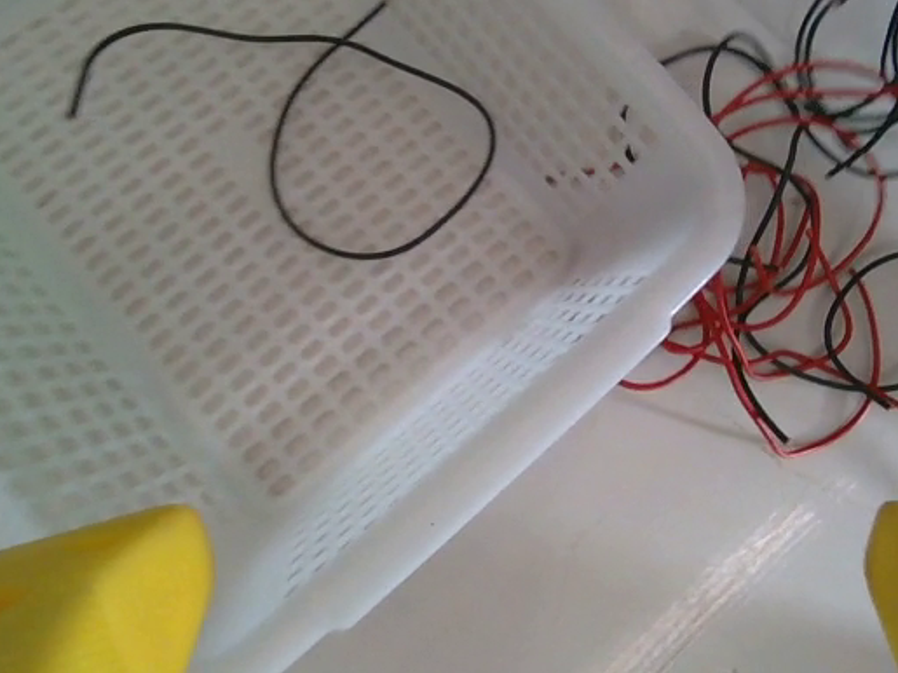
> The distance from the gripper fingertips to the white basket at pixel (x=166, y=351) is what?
26.5 cm.
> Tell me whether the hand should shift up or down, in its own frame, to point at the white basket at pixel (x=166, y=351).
Down.
